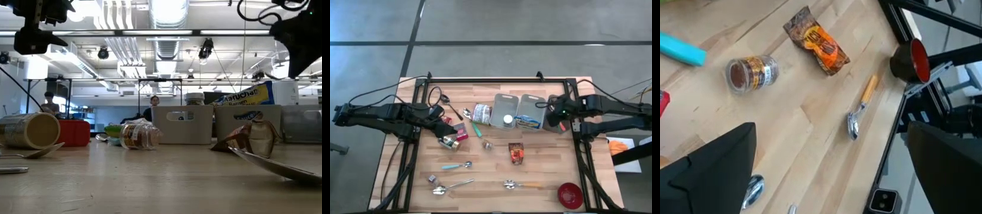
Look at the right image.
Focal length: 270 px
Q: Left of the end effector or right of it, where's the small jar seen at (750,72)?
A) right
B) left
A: B)
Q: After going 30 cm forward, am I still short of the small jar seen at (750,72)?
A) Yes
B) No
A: B)
